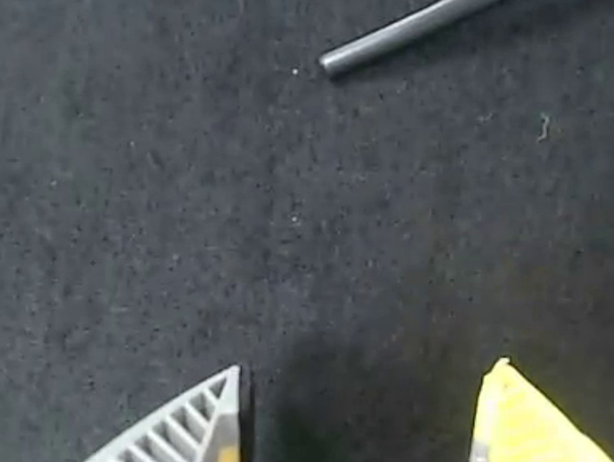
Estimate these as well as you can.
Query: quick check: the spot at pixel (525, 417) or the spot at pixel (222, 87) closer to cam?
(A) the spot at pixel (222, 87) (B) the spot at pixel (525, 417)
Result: B
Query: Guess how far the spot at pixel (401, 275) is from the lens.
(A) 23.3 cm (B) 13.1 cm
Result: B
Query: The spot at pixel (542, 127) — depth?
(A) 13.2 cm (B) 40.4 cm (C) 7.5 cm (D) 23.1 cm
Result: A
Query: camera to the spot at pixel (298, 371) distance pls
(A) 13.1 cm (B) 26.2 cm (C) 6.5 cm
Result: A
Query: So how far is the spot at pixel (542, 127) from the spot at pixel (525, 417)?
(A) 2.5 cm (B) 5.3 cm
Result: B
